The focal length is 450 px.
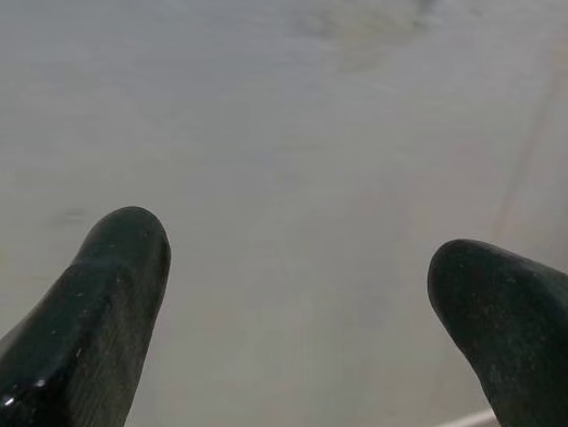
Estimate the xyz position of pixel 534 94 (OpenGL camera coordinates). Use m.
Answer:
(0.232, 0.110, -0.411)

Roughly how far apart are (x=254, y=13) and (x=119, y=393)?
0.288 metres

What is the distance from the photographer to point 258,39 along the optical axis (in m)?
0.315

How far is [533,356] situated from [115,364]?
0.217ft

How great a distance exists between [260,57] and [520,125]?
0.883 ft

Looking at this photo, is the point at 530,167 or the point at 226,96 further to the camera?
the point at 530,167

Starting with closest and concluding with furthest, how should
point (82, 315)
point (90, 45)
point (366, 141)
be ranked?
point (82, 315) → point (90, 45) → point (366, 141)

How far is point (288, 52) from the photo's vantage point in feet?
1.069

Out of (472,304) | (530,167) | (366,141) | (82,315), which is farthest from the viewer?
(530,167)

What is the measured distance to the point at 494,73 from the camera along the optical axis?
38.7 cm

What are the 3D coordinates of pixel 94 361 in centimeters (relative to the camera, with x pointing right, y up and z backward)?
(-2.6, -2.0, -6.0)

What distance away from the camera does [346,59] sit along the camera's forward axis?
1.119 feet

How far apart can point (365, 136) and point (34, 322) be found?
13.64 inches

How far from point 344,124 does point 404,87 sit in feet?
0.190

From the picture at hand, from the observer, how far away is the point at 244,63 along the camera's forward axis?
320 mm

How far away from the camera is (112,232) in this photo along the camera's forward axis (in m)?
0.087

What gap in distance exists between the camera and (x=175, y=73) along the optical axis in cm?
30.9

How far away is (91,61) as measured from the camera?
28.8 centimetres

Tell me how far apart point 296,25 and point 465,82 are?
0.534ft

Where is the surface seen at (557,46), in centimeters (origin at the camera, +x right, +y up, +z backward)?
(24.0, 14.7, -39.1)

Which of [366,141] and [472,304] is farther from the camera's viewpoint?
[366,141]

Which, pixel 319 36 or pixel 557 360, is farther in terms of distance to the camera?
pixel 319 36

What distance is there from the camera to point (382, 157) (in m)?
0.398
